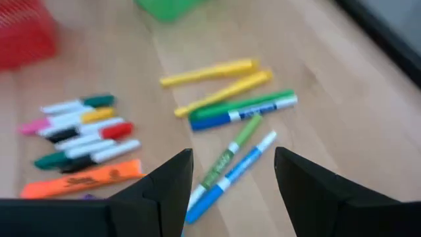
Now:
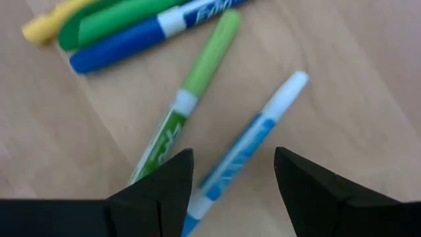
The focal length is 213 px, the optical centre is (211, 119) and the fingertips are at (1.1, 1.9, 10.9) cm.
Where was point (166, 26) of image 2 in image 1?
[231, 117]
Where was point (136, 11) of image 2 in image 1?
[221, 110]
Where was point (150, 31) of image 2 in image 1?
[225, 118]
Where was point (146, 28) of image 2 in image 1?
[223, 117]
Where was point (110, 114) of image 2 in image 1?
[200, 148]
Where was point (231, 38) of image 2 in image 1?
[257, 123]
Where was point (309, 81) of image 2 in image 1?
[292, 145]
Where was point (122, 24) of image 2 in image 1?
[214, 114]
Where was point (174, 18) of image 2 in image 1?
[235, 115]
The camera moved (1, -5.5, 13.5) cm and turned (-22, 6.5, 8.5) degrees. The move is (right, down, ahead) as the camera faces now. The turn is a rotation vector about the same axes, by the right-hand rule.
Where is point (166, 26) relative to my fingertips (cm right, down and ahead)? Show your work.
Same point in image 1: (231, 117)
Lens distortion: small
With the camera's turn undone = (231, 117) rotated by (22, -6.5, -8.5) degrees = (200, 30)
Disparity in x = 200 - 166 = 34 px
Pixels from centre = 200 - 211 = -11 px
Depth = (focal length × move right - pixels from centre × move ahead) / disparity = (213 × 1 - (-11) × 13.5) / 34 = (213 - (-148.5)) / 34 = 361.5 / 34 = 10.6 cm
Right of the camera = (x - centre x) × depth / focal length = (166 - 211) × 10.6 / 213 = -2.2 cm
Down from the camera = (y - centre y) × depth / focal length = (26 - 119) × 10.6 / 213 = -4.6 cm
From the fingertips = (right, down, depth) - fingertips = (-2.2, -4.6, 10.6) - (1.1, 1.9, 10.9) = (-3.3, -6.5, -0.3) cm
Between the fingers? no
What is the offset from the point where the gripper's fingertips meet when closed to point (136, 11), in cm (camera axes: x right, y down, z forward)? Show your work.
Same point in image 1: (221, 110)
Lens distortion: small
With the camera's turn undone = (221, 110) rotated by (22, -6.5, -8.5) degrees = (188, 23)
Disparity in x = 188 - 136 = 52 px
Pixels from centre = 188 - 211 = -23 px
Depth = (focal length × move right - pixels from centre × move ahead) / disparity = (213 × 1 - (-23) × 13.5) / 52 = (213 - (-310.5)) / 52 = 523.5 / 52 = 10.1 cm
Right of the camera = (x - centre x) × depth / focal length = (136 - 211) × 10.1 / 213 = -3.6 cm
Down from the camera = (y - centre y) × depth / focal length = (11 - 119) × 10.1 / 213 = -5.1 cm
From the fingertips = (right, down, depth) - fingertips = (-3.6, -5.1, 10.1) - (1.1, 1.9, 10.9) = (-4.7, -7.0, -0.8) cm
Between the fingers? no
